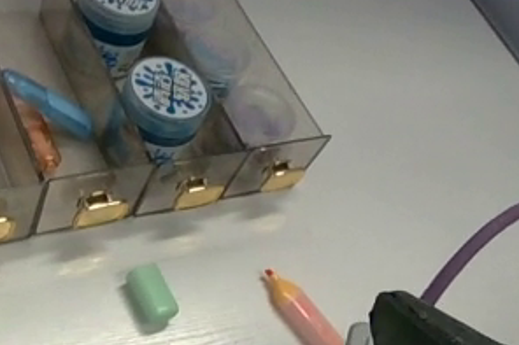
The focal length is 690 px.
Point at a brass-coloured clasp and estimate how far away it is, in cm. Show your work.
Pixel: (97, 209)
Edges: (77, 212), (125, 203)
Span in pixels = √((125 - 77)² + (212 - 203)²) = 49 px
Actual span ≈ 3.4 cm
Distance from the camera = focal length × actual span / span in pixels = 690 × 3.4 / 49 = 47.9 cm
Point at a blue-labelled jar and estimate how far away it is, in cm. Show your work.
Pixel: (163, 97)
Edges: (145, 60), (188, 141)
Span in pixels = √((188 - 145)² + (141 - 60)²) = 92 px
Actual span ≈ 6.8 cm
Distance from the camera = focal length × actual span / span in pixels = 690 × 6.8 / 92 = 51.0 cm
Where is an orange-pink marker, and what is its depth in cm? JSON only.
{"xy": [297, 307], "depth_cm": 51.1}
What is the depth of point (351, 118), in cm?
67.1
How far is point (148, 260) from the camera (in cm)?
50.1
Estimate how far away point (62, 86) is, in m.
0.562
